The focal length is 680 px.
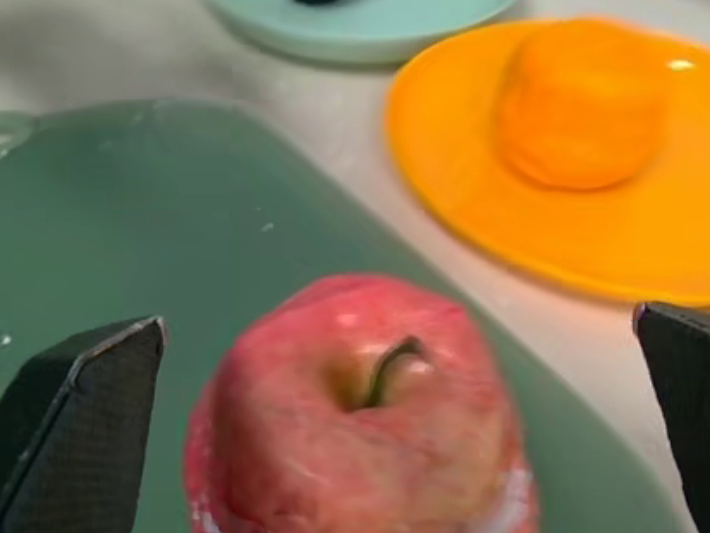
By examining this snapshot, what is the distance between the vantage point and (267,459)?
0.12m

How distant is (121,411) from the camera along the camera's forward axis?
0.08m

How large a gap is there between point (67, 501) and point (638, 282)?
22.3 cm

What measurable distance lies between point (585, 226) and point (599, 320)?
48 millimetres

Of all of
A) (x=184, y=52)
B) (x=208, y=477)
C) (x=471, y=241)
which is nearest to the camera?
(x=208, y=477)

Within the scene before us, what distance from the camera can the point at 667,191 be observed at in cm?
29.0

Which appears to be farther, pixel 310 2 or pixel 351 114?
pixel 310 2

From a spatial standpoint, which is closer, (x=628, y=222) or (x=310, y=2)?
(x=628, y=222)

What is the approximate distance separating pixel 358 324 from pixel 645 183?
0.20 metres

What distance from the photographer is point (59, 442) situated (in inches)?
2.54

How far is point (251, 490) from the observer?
4.62 inches

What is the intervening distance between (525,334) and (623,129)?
0.09 meters

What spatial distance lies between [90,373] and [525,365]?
0.17 meters

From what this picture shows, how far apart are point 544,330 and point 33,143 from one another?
22.3cm

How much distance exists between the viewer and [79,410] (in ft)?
0.23

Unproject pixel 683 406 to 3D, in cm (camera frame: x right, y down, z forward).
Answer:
(4.2, 1.8, 8.7)

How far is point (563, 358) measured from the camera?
226 millimetres

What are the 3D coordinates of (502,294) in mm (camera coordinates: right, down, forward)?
(53, 10, 247)

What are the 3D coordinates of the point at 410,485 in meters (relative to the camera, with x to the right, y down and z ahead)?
(0.010, 0.038, 0.116)

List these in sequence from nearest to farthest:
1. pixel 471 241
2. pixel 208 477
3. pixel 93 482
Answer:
1. pixel 93 482
2. pixel 208 477
3. pixel 471 241

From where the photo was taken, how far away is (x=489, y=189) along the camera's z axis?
0.939ft

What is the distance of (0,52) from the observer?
1.159 feet
